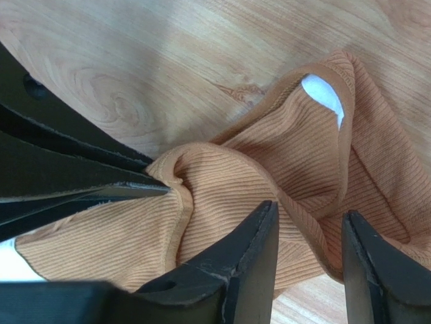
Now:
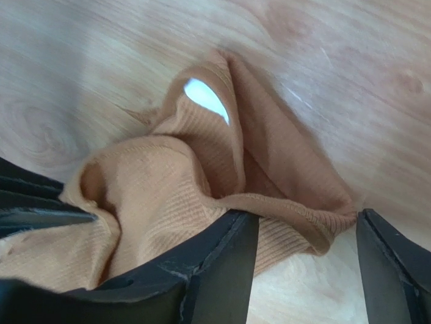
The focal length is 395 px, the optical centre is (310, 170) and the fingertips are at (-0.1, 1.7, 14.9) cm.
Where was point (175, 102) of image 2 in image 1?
[286, 93]
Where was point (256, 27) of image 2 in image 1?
[375, 12]
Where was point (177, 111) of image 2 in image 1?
[288, 104]
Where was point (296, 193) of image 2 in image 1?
[395, 194]
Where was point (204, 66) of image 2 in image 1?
[328, 66]
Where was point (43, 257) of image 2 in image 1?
[109, 227]
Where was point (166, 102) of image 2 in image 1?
[273, 89]
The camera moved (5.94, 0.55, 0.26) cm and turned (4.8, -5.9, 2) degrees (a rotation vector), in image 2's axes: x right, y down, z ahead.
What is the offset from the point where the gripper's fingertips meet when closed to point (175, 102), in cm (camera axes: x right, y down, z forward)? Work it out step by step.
Same point in image 1: (286, 93)
Lens distortion: small
Without the rotation = (286, 93) rotated by (-4.8, 5.9, -2) degrees = (325, 127)
Parallax in x = 325 - 175 = 150 px
Pixels from centre = 325 - 310 = 15 px
Depth = (focal length * move right - pixels from centre * move ahead) / parallax = (395 * 5.94 - 15 * 0.26) / 150 = (2346.3 - 3.9) / 150 = 2342.4 / 150 = 15.6 cm
Right of the camera = (x - centre x) * depth / focal length = (175 - 310) * 15.6 / 395 = -5.3 cm
Down from the camera = (y - centre y) * depth / focal length = (102 - 170) * 15.6 / 395 = -2.7 cm
Offset = (right, down, depth) - fingertips = (-5.3, -2.7, 15.6) - (-0.1, 1.7, 14.9) = (-5.2, -4.4, 0.7) cm
Between the fingers? no
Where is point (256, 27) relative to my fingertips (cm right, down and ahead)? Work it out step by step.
Same point in image 1: (375, 12)
Lens distortion: small
Without the rotation = (375, 12) rotated by (-4.8, 5.9, -2) degrees = (410, 43)
Parallax in x = 410 - 256 = 154 px
Pixels from centre = 410 - 310 = 100 px
Depth = (focal length * move right - pixels from centre * move ahead) / parallax = (395 * 5.94 - 100 * 0.26) / 154 = (2346.3 - 26) / 154 = 2320.3 / 154 = 15.1 cm
Right of the camera = (x - centre x) * depth / focal length = (256 - 310) * 15.1 / 395 = -2.1 cm
Down from the camera = (y - centre y) * depth / focal length = (27 - 170) * 15.1 / 395 = -5.5 cm
Offset = (right, down, depth) - fingertips = (-2.1, -5.5, 15.1) - (-0.1, 1.7, 14.9) = (-2.0, -7.2, 0.2) cm
Between the fingers? no
